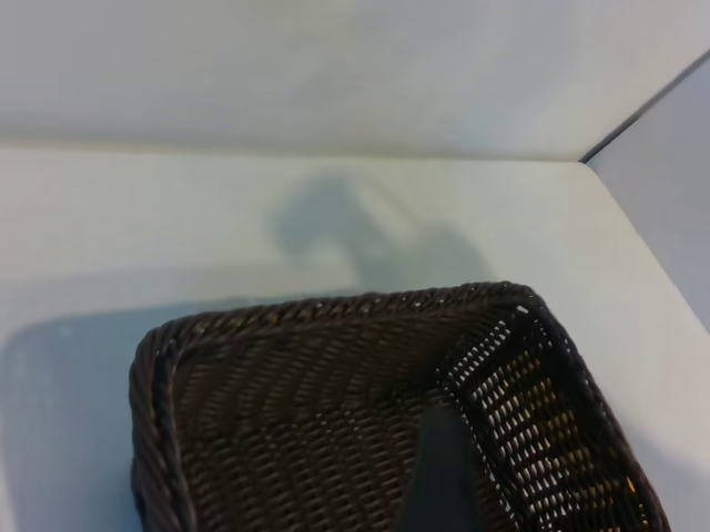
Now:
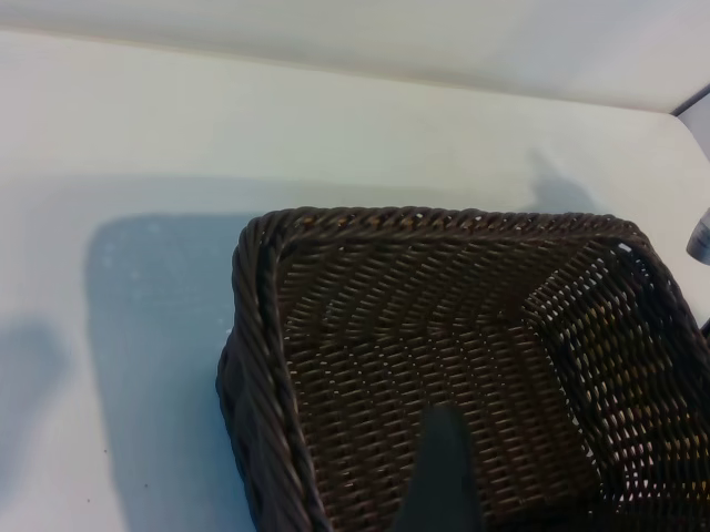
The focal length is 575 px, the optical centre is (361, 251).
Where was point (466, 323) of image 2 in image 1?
[382, 392]
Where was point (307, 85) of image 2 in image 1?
[222, 170]
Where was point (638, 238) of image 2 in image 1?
[534, 301]
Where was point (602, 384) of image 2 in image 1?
[514, 439]
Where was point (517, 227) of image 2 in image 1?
[416, 304]
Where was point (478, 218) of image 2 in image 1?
[377, 301]
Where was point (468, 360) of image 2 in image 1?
[387, 428]
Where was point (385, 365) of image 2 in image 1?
[304, 443]
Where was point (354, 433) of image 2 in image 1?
[272, 518]
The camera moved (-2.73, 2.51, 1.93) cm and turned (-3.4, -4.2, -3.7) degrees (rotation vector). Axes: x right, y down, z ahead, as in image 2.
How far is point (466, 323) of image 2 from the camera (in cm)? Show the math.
In image 1: (382, 392)
Lens distortion: small
With the camera's turn undone = (382, 392) rotated by (3.4, 4.2, 3.7) degrees = (416, 359)
Disparity in x = 416 - 466 = -50 px
Pixels from centre = 416 - 361 = 55 px
Depth = (focal length * move right - pixels from centre * move ahead) / disparity = (575 * (-2.73) - 55 * 1.93) / (-50) = (-1569.75 - 106.15) / (-50) = -1675.9 / (-50) = 33.5 cm
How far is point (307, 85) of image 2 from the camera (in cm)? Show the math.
In image 1: (222, 170)
Lens distortion: small
With the camera's turn undone = (222, 170) rotated by (3.4, 4.2, 3.7) degrees = (271, 129)
Disparity in y = 129 - 85 = 44 px
Pixels from centre = 129 - 251 = -122 px
Depth = (focal length * move down - pixels from centre * move ahead) / disparity = (575 * 2.51 - (-122) * 1.93) / 44 = (1443.25 - (-235.46)) / 44 = 1678.71 / 44 = 38.2 cm
